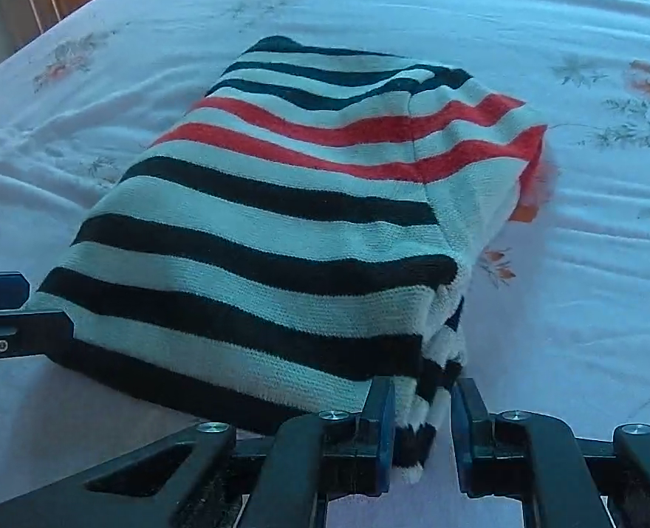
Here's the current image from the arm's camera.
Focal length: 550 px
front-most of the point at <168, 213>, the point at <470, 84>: point at <168, 213>
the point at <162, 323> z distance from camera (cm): 23.9
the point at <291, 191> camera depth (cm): 27.4
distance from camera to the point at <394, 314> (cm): 20.5
